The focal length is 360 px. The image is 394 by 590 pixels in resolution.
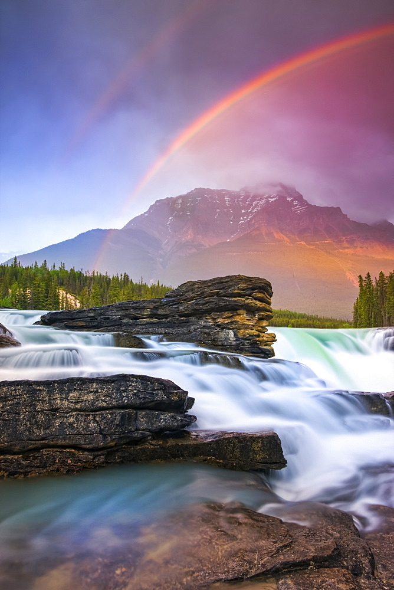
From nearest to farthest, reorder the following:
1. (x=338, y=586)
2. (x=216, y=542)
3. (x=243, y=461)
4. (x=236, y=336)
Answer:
(x=338, y=586) → (x=216, y=542) → (x=243, y=461) → (x=236, y=336)

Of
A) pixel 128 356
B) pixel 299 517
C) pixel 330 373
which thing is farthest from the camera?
pixel 330 373

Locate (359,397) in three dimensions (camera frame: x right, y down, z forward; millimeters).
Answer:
(6274, 3951, 13891)

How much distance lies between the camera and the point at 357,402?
1377 centimetres

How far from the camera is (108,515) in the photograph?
675cm

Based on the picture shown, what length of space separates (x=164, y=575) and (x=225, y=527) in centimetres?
149

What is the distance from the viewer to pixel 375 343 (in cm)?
3572

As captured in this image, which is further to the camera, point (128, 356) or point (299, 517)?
point (128, 356)

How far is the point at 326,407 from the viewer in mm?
13508

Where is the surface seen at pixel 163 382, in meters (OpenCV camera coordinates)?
(-0.89, 2.35, 9.65)

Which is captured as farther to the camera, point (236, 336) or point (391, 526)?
point (236, 336)

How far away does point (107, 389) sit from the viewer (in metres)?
8.95

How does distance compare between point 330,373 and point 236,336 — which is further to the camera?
point 330,373

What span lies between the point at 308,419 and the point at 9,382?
9705 mm

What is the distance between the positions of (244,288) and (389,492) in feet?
55.9

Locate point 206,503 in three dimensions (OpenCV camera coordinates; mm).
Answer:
(189, 4059, 7004)

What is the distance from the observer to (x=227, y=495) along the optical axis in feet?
24.3

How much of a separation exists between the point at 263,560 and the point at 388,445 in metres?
8.55

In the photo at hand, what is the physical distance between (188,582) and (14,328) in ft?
69.0

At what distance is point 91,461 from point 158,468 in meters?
1.61

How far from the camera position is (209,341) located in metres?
23.5

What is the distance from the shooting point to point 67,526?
637 cm

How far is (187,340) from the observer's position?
23.9 m
